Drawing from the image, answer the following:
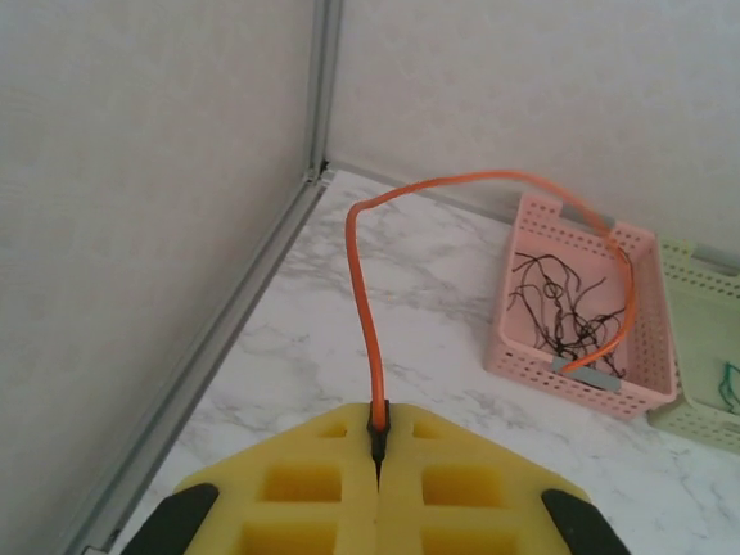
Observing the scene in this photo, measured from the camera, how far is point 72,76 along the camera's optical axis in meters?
0.30

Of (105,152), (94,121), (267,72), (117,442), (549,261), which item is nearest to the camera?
(94,121)

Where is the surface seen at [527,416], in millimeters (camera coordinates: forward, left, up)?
(599, -190, -168)

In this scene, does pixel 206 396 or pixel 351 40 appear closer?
pixel 206 396

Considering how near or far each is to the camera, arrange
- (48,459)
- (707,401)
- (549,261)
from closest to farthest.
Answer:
(48,459) < (707,401) < (549,261)

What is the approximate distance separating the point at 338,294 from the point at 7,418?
0.40 metres

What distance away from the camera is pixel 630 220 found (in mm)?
784

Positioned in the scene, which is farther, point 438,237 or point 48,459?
point 438,237

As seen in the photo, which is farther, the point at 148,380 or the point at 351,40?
the point at 351,40

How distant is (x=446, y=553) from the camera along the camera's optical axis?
6.0 centimetres

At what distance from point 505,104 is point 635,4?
194mm

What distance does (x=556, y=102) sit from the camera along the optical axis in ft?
2.26

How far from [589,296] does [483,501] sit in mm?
733

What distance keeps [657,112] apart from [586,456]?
0.45 m

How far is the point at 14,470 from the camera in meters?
0.38

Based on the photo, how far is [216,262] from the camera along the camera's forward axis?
24.94 inches

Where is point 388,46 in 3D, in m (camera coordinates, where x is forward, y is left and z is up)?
(0.711, -0.027, 0.328)

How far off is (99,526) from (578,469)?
0.50m

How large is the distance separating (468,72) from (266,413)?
52.4cm

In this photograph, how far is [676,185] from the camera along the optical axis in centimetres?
72.0

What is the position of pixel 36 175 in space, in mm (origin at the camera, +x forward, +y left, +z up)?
(302, 201, 62)

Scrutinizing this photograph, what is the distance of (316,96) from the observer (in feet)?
2.55

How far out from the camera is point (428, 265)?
736mm
